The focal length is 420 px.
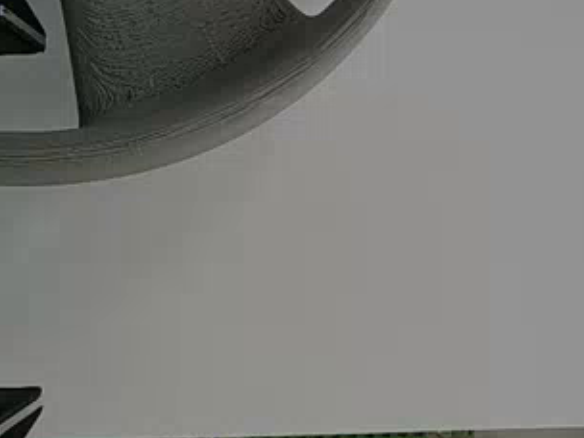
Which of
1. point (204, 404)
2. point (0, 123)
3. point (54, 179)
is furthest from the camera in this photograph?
point (204, 404)

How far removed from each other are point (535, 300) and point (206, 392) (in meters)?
0.196

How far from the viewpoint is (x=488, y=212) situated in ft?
0.800

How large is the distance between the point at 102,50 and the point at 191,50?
0.094ft

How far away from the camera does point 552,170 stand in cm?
24.8

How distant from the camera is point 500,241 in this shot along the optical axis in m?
0.246

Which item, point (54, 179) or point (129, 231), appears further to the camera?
point (129, 231)

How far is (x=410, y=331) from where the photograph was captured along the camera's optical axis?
24.1 cm

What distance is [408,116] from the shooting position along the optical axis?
9.14 inches

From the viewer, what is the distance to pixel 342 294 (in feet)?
0.766

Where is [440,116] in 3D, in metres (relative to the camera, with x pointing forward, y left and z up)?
(0.235, -0.081, 0.056)

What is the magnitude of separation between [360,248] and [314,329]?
0.052m

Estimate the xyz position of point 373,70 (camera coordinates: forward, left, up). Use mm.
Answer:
(227, -43, 80)

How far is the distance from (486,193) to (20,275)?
0.258 meters

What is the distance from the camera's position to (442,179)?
0.238 meters

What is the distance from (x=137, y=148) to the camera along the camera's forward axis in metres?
0.111

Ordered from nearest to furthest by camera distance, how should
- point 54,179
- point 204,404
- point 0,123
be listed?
point 54,179
point 0,123
point 204,404

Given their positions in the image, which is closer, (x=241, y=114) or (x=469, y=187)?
(x=241, y=114)

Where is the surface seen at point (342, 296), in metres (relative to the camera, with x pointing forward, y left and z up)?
(0.233, -0.028, -0.043)

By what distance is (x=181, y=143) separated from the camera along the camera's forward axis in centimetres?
11.4

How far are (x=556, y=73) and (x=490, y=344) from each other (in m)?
0.158

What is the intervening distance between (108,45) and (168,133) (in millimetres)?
46

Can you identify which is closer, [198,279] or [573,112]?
[198,279]
